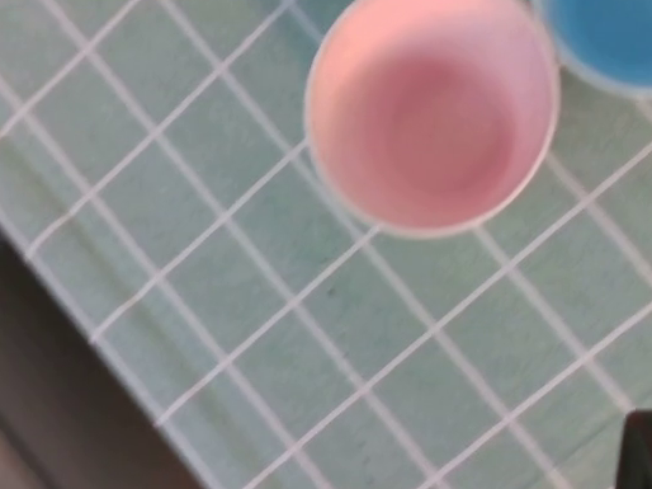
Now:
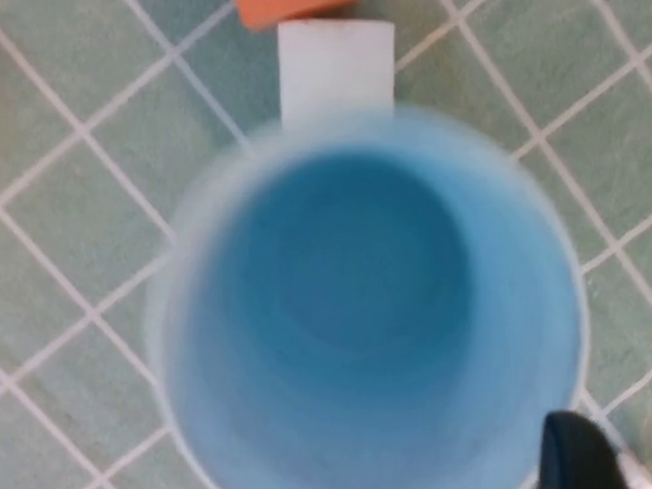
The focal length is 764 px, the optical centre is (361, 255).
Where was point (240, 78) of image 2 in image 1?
out of view
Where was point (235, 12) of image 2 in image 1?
out of view
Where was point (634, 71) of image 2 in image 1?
out of view
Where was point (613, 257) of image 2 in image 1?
out of view
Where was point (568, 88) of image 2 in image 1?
out of view
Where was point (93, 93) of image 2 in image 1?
out of view
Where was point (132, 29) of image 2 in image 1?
out of view
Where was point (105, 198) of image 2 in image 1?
out of view
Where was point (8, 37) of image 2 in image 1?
out of view
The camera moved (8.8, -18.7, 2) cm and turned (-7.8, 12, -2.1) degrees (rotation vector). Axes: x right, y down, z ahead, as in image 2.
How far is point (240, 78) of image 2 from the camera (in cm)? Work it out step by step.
Match in image 1: out of view, so can't triangulate
Depth: about 26.3 cm
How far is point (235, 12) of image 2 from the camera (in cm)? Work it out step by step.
Match in image 1: out of view, so can't triangulate
Depth: about 25.6 cm
